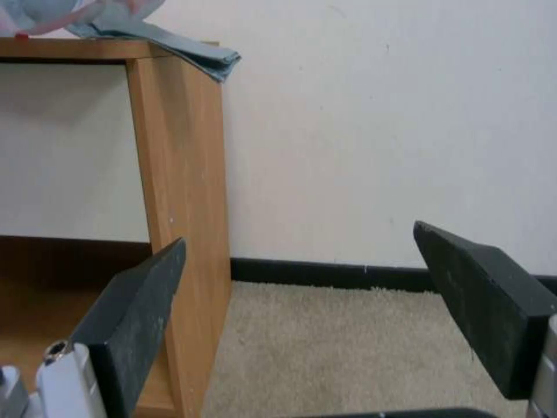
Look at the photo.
I want to know how far the spot at pixel 315,43 is from the camera.
That's 23.6 inches.

The spot at pixel 545,130 or the spot at pixel 167,66: which one is nearer the camera?
Closer: the spot at pixel 167,66

Can you tell if the spot at pixel 223,183 is more than 11 inches away from the camera? (yes/no)
Yes

distance camera the spot at pixel 73,305
Roughly 23.2 inches.

